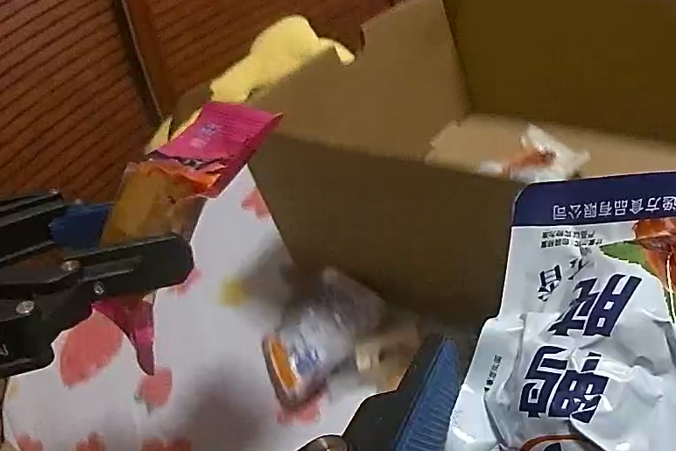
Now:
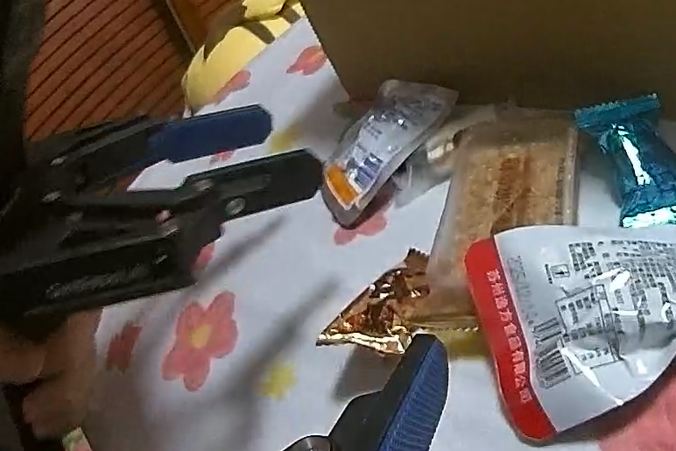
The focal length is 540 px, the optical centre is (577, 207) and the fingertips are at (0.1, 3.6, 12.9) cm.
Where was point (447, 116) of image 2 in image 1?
[374, 327]
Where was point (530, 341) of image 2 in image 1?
out of view
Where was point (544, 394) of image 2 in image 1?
out of view
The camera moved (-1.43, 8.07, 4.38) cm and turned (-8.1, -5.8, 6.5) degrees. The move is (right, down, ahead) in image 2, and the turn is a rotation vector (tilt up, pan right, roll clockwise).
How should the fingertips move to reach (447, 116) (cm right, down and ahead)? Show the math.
Match in image 1: (374, 327)
Lens distortion: too large to triangulate
Estimated depth: about 28.3 cm
Right of the camera: about -7.1 cm
Down from the camera: about -4.9 cm
From the fingertips = (right, down, depth) - fingertips = (-7.1, -4.9, 28.3) - (0.1, 3.6, 12.9) = (-7.2, -8.5, 15.4) cm
Would the fingertips close on that exact spot? no
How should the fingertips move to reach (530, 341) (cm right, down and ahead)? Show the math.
Match in image 1: out of view, so can't triangulate
Estimated depth: about 16.1 cm
Right of the camera = (x - centre x) * depth / focal length = (530 - 577) * 16.1 / 540 = -1.4 cm
Down from the camera = (y - centre y) * depth / focal length = (341 - 207) * 16.1 / 540 = 4.0 cm
From the fingertips = (right, down, depth) - fingertips = (-1.4, 4.0, 16.1) - (0.1, 3.6, 12.9) = (-1.5, 0.4, 3.2) cm
Would the fingertips close on that exact spot? no
